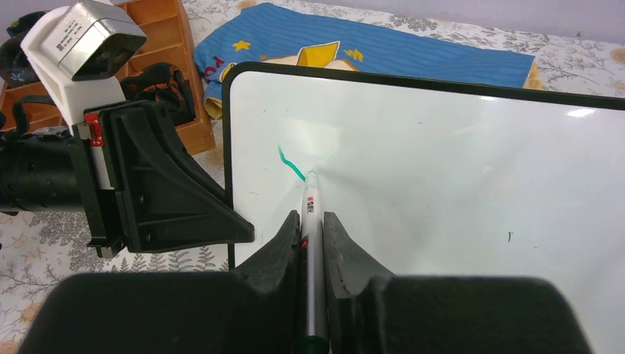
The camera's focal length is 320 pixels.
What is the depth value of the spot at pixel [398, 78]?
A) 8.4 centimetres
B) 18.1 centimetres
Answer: B
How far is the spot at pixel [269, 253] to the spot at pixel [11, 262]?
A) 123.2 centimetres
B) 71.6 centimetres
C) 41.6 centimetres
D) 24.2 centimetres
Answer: C
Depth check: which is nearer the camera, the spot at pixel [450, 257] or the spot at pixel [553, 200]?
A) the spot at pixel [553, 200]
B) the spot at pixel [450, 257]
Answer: A
